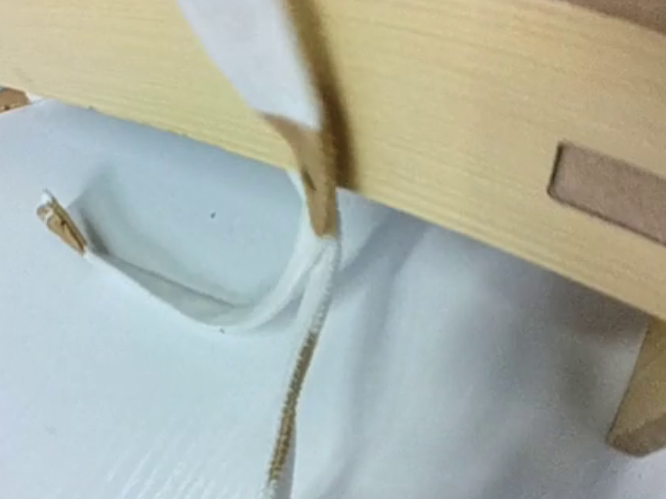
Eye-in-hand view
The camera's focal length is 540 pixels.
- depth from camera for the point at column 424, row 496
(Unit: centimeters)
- 11.7 centimeters.
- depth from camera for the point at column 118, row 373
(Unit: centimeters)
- 14.7 centimeters.
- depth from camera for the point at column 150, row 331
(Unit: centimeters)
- 15.3 centimeters.
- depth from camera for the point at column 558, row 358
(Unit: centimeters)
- 12.7 centimeters.
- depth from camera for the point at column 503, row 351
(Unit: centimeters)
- 13.0 centimeters.
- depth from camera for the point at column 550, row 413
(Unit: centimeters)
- 12.1 centimeters.
